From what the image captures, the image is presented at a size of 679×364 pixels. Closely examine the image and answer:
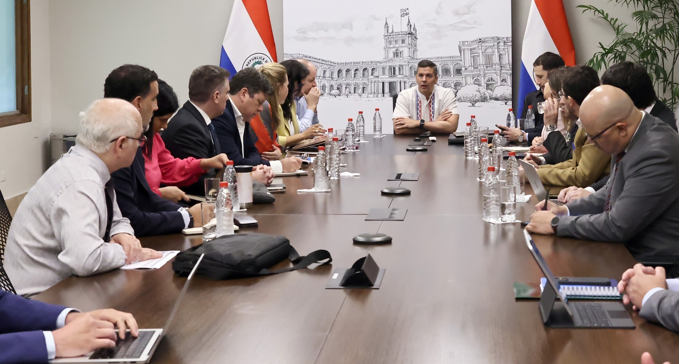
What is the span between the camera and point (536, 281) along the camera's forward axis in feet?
8.55

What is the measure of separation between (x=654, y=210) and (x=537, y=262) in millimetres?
820

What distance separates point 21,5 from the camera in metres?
8.59

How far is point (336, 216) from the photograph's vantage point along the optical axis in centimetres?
379

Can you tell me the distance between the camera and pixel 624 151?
11.3ft

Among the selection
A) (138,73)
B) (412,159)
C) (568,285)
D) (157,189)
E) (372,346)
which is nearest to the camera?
(372,346)

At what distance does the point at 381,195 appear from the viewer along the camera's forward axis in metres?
4.38

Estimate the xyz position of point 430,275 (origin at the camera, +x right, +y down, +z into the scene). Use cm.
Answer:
(28, 29, 273)

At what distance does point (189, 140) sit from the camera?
5275 millimetres

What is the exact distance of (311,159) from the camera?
5.85 meters

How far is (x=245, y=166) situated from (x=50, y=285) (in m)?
1.43

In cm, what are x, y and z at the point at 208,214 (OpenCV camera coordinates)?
(-51, 13, 345)

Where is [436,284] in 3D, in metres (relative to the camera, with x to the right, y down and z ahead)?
(0.29, 0.31, 2.62)

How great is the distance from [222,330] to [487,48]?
6710 mm

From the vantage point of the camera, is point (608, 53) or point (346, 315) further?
point (608, 53)

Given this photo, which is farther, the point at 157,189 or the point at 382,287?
the point at 157,189

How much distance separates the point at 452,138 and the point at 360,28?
6.82ft

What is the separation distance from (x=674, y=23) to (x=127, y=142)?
651 centimetres

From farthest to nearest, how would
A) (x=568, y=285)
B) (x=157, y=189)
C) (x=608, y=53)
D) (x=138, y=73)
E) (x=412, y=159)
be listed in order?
(x=608, y=53) → (x=412, y=159) → (x=157, y=189) → (x=138, y=73) → (x=568, y=285)

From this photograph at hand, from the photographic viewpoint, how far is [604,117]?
3.30m

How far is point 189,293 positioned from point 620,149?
5.92ft

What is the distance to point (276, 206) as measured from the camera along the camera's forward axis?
13.5 feet

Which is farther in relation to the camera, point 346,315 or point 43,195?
point 43,195
